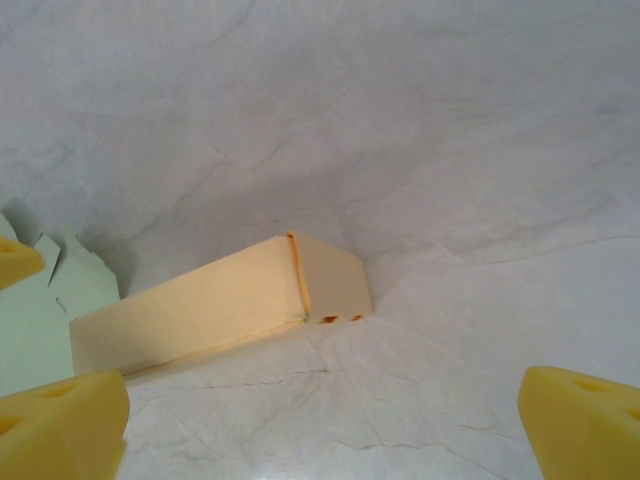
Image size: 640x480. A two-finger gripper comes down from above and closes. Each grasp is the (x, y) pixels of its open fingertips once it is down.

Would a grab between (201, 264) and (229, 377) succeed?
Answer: Yes

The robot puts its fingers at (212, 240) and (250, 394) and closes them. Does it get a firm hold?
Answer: Yes

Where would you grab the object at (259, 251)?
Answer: [[199, 263], [223, 382]]

